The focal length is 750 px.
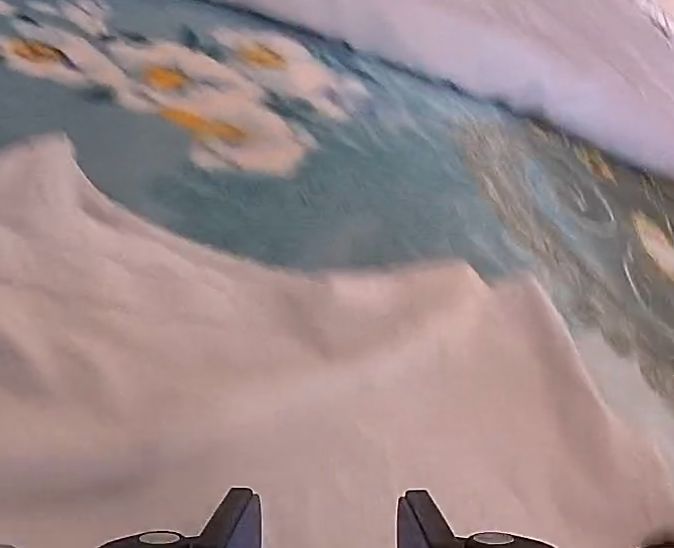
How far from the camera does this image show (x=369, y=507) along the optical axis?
0.723 ft

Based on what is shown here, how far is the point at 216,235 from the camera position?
0.941 feet

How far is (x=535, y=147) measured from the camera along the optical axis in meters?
0.523

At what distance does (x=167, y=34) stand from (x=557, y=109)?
1.022 ft

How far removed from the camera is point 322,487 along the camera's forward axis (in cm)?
21.8

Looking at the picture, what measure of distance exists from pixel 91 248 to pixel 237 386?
6.3cm

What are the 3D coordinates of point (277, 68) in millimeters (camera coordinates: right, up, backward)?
(-33, 115, -408)

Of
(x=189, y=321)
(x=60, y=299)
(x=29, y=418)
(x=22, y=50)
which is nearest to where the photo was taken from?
(x=29, y=418)

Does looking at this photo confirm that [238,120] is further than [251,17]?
No

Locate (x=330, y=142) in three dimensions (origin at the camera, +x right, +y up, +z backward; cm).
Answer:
(-0.3, 6.7, -38.0)

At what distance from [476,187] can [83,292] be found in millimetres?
263

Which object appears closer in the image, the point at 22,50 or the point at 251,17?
the point at 22,50

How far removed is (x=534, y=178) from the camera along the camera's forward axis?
18.99 inches

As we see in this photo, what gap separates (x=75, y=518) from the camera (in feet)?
0.569

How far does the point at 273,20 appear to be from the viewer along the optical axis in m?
0.442

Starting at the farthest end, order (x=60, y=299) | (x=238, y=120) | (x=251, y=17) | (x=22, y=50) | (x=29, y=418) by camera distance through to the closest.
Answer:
1. (x=251, y=17)
2. (x=238, y=120)
3. (x=22, y=50)
4. (x=60, y=299)
5. (x=29, y=418)

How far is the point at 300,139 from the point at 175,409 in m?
0.191

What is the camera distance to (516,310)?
32.5 cm

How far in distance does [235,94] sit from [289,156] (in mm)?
49

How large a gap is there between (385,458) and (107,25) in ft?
0.850

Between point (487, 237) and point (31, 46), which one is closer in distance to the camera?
point (31, 46)

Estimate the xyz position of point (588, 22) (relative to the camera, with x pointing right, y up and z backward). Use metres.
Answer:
(0.263, 0.268, -0.730)

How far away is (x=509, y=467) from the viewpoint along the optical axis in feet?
0.822
